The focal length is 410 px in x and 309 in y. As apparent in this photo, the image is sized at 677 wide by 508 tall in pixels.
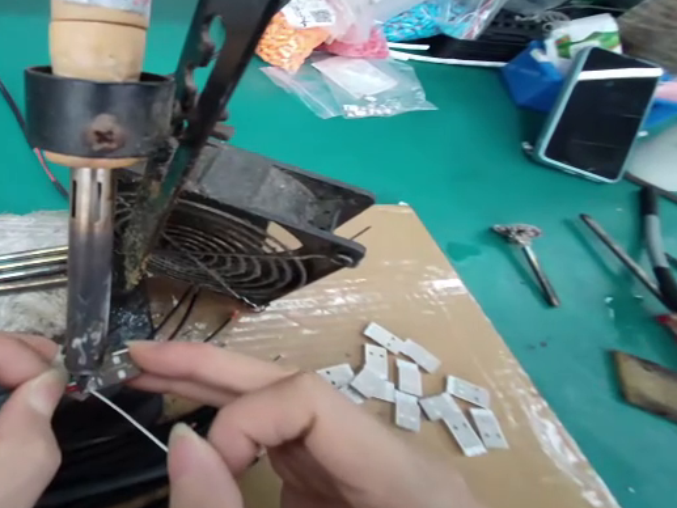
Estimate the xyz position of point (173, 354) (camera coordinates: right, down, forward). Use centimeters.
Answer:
(-5.3, 4.6, 14.2)

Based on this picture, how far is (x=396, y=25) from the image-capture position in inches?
18.50

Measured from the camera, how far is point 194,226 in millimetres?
173

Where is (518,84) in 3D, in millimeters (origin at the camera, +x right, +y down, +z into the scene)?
(191, -248, 526)

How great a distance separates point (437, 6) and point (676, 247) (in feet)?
1.185

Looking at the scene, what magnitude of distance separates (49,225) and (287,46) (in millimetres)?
344

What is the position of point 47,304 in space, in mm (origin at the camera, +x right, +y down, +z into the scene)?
(-118, 34, 158)

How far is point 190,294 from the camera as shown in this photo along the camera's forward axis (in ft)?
0.791

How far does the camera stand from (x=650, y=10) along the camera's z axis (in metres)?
0.584

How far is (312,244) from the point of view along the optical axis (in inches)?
6.99

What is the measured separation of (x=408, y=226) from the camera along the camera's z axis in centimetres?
35.7

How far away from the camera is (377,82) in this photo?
437 mm

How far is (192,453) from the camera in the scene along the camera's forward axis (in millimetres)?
125

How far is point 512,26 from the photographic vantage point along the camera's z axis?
542 millimetres
